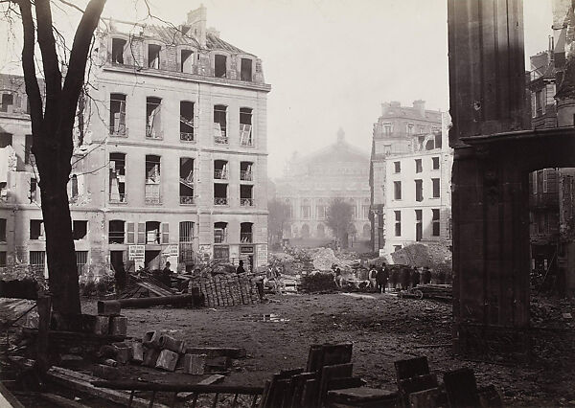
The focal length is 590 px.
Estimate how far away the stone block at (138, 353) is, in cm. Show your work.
Endpoints: (136, 341), (138, 362)
True span: about 35.9 cm
Apparent span = sqrt((138 - 136)^2 + (362 - 341)^2) = 21 px
Depth = focal length * true span / apparent span = 590 * 35.9 / 21 = 1008.6 cm
